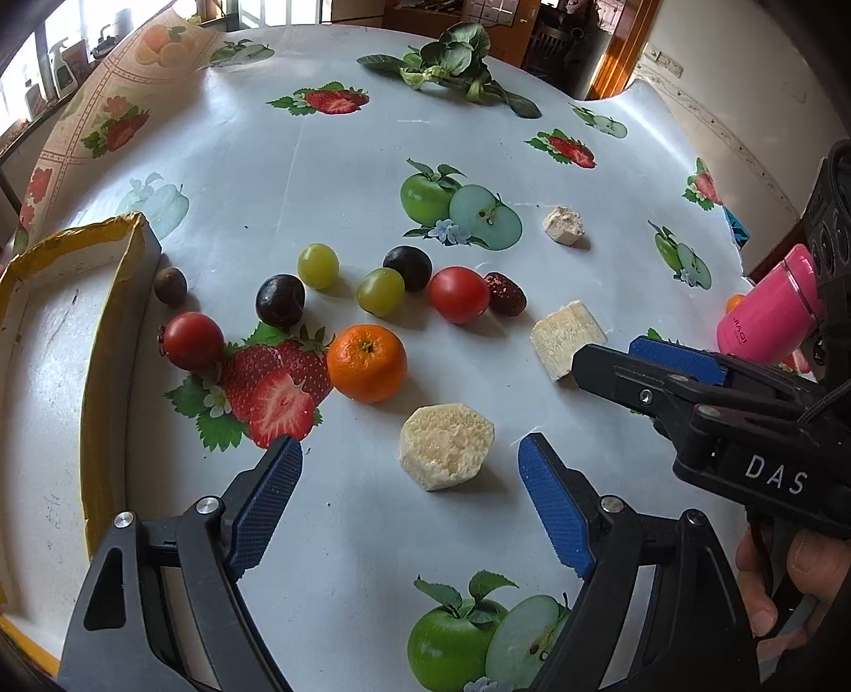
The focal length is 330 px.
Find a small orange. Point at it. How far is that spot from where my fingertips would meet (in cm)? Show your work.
Where the fingertips would meet: pixel (408, 434), depth ≈ 13.1 cm
Small orange: pixel (367, 361), depth ≈ 13.4 cm
Forward = object depth − fingertip depth = 13.4 − 13.1 = 0.3 cm
Right of the fingertips ≈ -1.7 cm
Down from the fingertips ≈ -2.9 cm
Straight-line distance = √(forward² + right² + down²) = √(0.3² + (-1.7)² + (-2.9)²) = 3.4 cm
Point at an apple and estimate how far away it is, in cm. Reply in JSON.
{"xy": [474, 207], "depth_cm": 21.7}
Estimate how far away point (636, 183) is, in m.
0.282
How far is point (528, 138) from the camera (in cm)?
27.3
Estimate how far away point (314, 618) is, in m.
0.101
